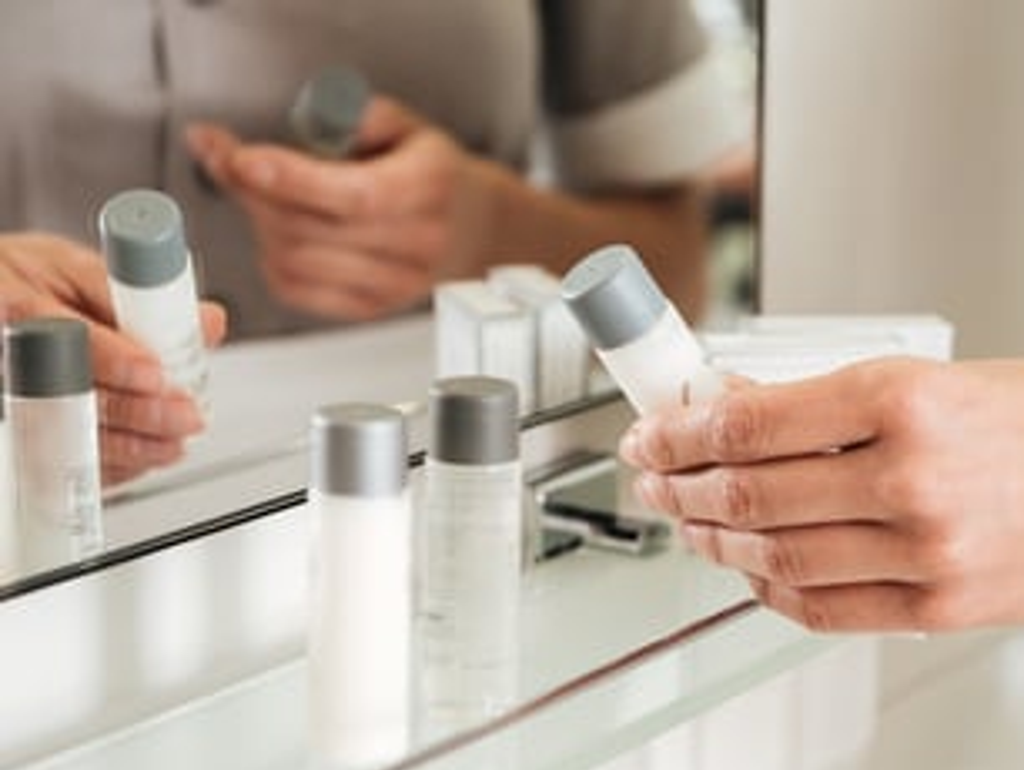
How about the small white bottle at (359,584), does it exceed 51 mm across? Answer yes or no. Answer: no
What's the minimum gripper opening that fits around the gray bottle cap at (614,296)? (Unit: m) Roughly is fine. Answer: roughly 0.02 m
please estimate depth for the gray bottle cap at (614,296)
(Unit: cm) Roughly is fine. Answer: roughly 75 cm
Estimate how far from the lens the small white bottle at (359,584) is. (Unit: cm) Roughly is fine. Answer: roughly 74 cm
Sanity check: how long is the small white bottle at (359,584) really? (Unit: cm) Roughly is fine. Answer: roughly 8 cm
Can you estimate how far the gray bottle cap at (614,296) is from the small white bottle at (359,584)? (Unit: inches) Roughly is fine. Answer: roughly 4 in
